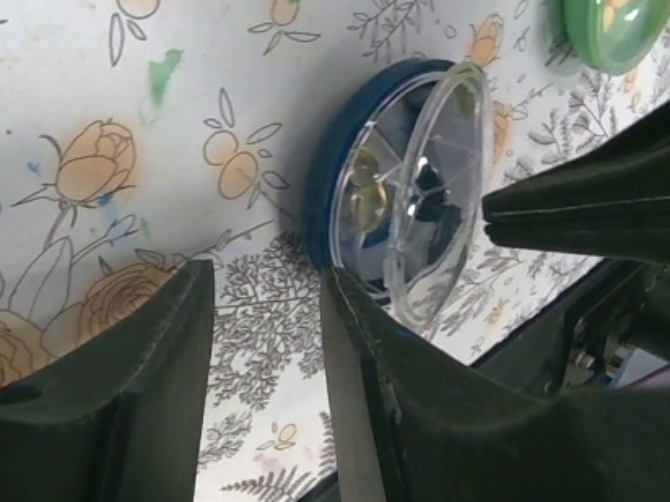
**Give me the range from the camera to the spot at 291,288. Answer in a sentence.**
It's 19.1 centimeters away.

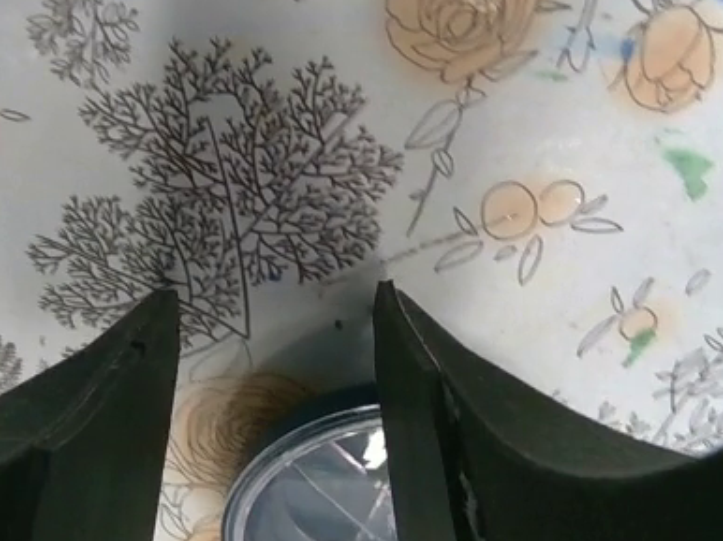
**Give me the range from the camera to the spot at 516,131. Answer in a sentence.**
It's 13.7 centimeters away.

